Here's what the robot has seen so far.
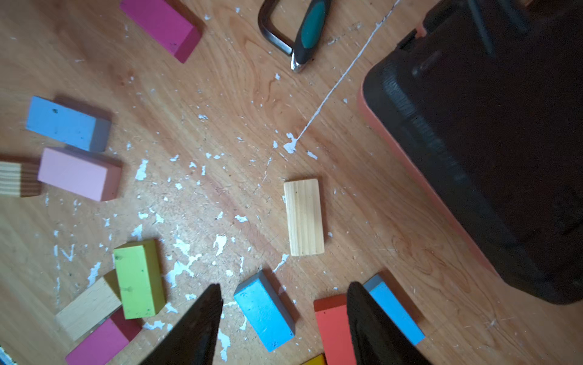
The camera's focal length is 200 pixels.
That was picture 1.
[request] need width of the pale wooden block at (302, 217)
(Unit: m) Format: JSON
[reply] {"answer_m": 0.030}
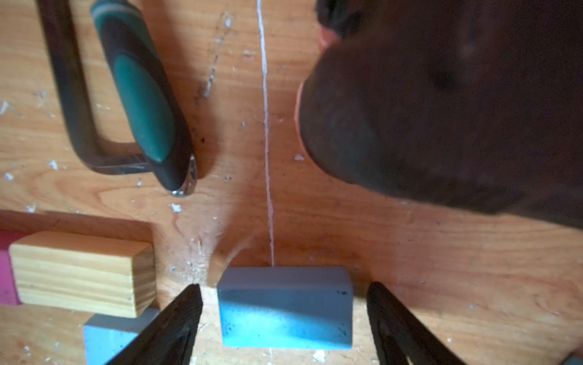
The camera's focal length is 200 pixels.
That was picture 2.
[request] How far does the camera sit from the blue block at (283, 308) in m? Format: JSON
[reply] {"answer_m": 0.086}
